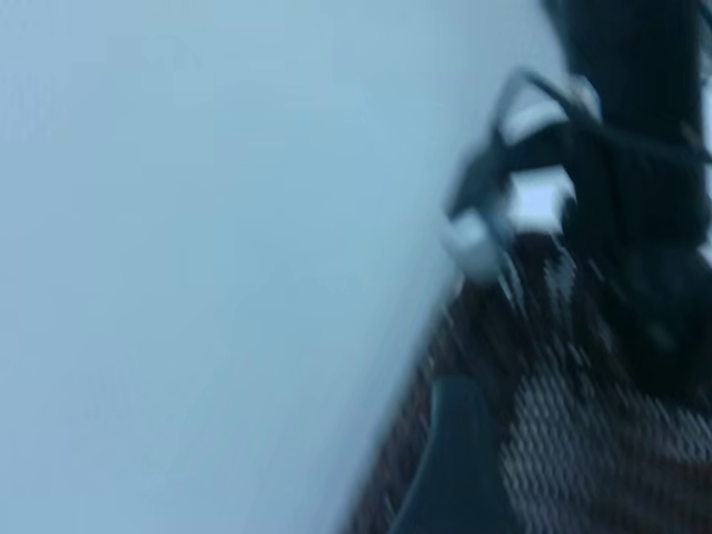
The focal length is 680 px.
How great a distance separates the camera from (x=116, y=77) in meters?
0.530

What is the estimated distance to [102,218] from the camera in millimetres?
501

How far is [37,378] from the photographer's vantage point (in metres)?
0.461

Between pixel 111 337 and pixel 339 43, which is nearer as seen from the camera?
pixel 111 337

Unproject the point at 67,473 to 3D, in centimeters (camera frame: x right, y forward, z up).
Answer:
(-19.6, 45.7, -13.2)

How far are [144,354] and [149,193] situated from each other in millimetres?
123

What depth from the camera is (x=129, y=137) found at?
52.3 centimetres

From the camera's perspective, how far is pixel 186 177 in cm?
53.6

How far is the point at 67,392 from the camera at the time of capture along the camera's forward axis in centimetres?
46.6

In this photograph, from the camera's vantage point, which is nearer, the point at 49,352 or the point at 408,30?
the point at 49,352

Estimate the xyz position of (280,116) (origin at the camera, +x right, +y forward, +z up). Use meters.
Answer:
(-0.070, 0.585, 0.137)

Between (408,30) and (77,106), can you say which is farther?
(408,30)

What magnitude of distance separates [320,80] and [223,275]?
203mm

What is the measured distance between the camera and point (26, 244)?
1.565ft

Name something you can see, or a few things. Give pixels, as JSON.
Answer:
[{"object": "black basket", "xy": [579, 468]}]

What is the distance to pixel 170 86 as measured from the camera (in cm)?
54.7

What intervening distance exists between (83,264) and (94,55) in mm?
165

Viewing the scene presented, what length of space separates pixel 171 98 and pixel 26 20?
11.6 centimetres
